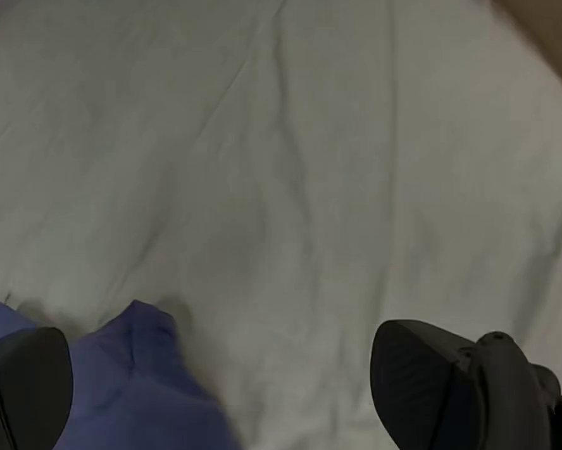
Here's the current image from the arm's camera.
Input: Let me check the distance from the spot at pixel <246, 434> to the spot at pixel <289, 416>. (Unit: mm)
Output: approximately 34 millimeters
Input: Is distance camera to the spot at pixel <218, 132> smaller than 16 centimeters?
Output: nope
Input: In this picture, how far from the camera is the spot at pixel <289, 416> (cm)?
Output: approximately 24.9 centimeters
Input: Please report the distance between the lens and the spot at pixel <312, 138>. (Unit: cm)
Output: approximately 38.9 centimeters
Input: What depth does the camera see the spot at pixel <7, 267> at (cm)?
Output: approximately 28.8 centimeters
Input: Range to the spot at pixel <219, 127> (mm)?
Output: approximately 392 millimeters
